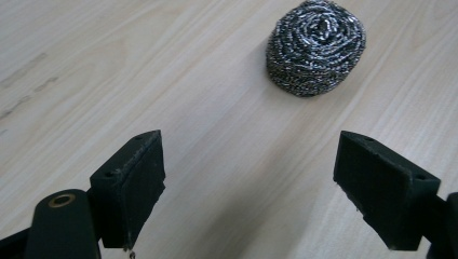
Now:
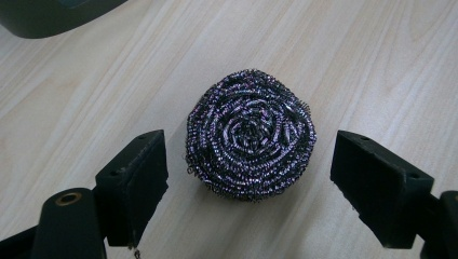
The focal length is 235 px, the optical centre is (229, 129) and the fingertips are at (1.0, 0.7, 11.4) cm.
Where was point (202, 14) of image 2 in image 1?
out of view
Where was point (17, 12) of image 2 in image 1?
out of view
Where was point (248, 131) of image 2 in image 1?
[321, 27]
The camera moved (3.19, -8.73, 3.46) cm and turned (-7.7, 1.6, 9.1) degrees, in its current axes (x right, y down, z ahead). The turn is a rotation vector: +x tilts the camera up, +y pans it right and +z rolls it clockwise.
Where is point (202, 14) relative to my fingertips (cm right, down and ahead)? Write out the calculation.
In image 1: out of view, so can't triangulate
Depth ≈ 15.8 cm
Right of the camera = (x − centre x) × depth ÷ focal length = (202 − 229) × 15.8 ÷ 235 = -1.8 cm
Down from the camera = (y − centre y) × depth ÷ focal length = (14 − 129) × 15.8 ÷ 235 = -7.7 cm
Offset = (right, down, depth) − fingertips = (-1.8, -7.7, 15.8) − (1.0, 0.7, 11.4) = (-2.8, -8.4, 4.4) cm
Would the fingertips close on that exact spot? no
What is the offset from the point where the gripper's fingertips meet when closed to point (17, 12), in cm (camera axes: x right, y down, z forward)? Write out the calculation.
In image 1: out of view, so can't triangulate
Depth ≈ 13.7 cm
Right of the camera = (x − centre x) × depth ÷ focal length = (17 − 229) × 13.7 ÷ 235 = -12.4 cm
Down from the camera = (y − centre y) × depth ÷ focal length = (12 − 129) × 13.7 ÷ 235 = -6.8 cm
Offset = (right, down, depth) − fingertips = (-12.4, -6.8, 13.7) − (1.0, 0.7, 11.4) = (-13.4, -7.5, 2.3) cm
Would the fingertips close on that exact spot? no
